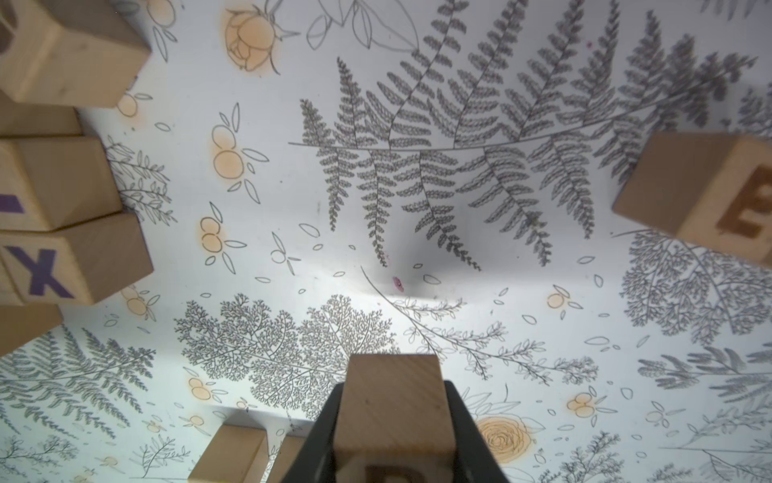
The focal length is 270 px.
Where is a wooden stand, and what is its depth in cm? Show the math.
Position in the image: (395, 440)
Endpoints: (337, 418), (450, 418)
Apparent size = 450 - 337 = 113 px
Real size: about 3.2 cm
Distance from the camera = focal length * real size / apparent size = 270 * 3.2 / 113 = 7.6 cm
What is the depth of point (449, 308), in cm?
13.2
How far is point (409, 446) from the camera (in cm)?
6.9
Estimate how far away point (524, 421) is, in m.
0.155
